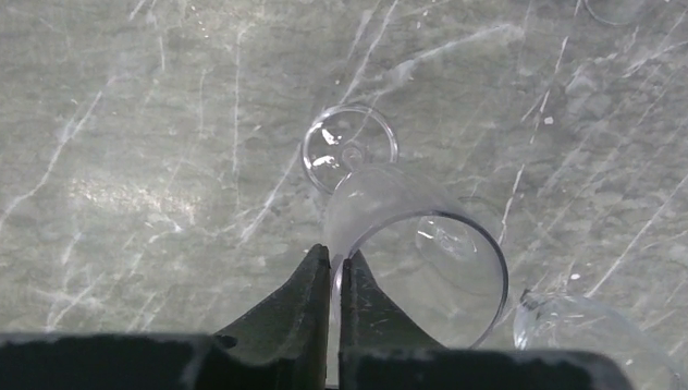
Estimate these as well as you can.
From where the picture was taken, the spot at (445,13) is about 32.0 cm away.
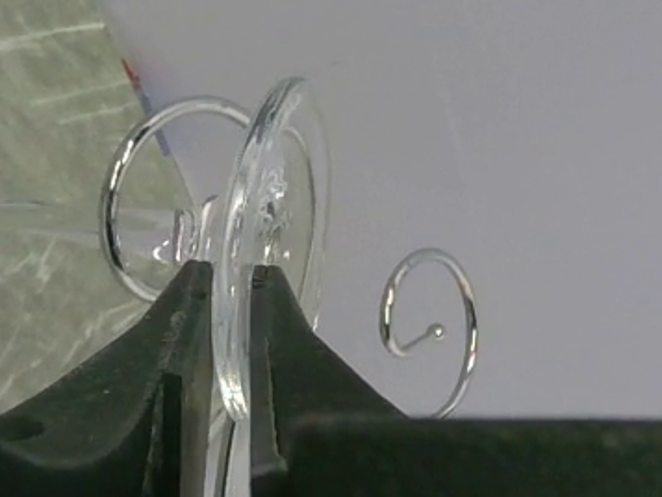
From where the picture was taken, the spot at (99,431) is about 7.5 cm away.
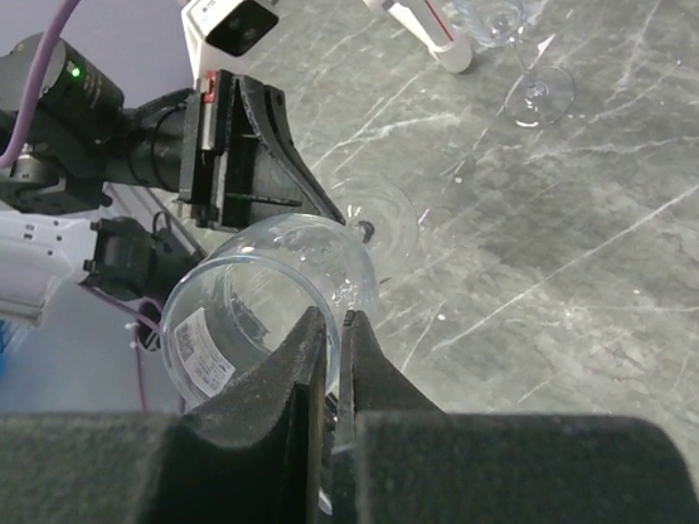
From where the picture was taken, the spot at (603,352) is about 44.0 cm away.
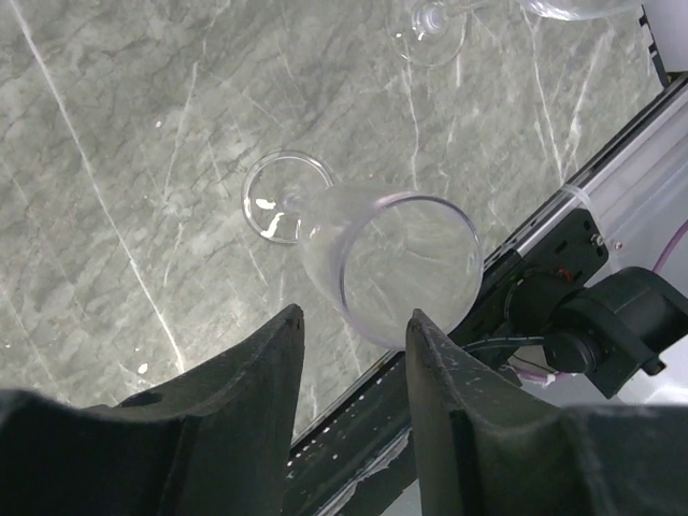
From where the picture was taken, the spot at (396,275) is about 16.1 cm away.
